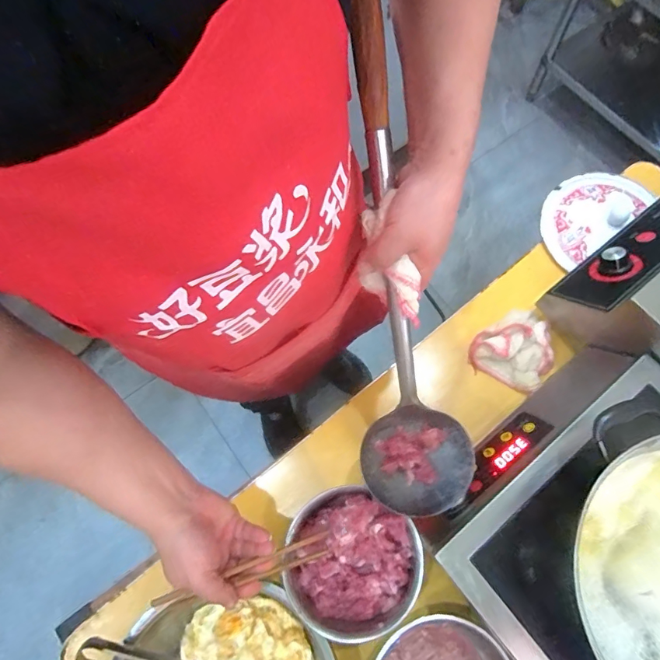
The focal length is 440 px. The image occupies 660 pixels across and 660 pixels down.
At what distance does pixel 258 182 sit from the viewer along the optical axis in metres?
0.27

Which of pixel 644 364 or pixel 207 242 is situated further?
pixel 644 364

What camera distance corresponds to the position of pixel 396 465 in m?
0.53

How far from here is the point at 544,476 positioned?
1.603 ft

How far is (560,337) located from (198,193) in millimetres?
623

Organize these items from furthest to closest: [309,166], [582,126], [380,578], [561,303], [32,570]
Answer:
[582,126] > [32,570] > [561,303] > [380,578] > [309,166]

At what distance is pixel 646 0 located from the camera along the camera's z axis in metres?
1.13

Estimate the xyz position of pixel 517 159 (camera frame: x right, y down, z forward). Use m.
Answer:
(0.719, -0.650, 1.633)

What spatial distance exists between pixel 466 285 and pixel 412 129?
1.04 m

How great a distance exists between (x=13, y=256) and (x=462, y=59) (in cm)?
34.4

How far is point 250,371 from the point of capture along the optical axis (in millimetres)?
547

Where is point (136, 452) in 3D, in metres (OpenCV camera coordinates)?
(-0.186, 0.119, 0.437)

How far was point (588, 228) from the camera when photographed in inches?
27.73

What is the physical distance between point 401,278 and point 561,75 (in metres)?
1.59

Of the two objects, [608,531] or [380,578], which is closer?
[608,531]

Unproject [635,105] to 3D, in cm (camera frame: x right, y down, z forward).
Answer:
(103.0, -75.6, 141.4)

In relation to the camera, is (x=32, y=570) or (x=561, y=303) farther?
(x=32, y=570)

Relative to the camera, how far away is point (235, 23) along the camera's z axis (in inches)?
7.60

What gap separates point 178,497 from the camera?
1.491 feet

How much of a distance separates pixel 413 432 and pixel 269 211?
35.0 cm

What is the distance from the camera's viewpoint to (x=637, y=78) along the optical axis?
1.42m

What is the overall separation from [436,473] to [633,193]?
24.10 inches

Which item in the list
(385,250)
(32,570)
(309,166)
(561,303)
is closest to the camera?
(309,166)
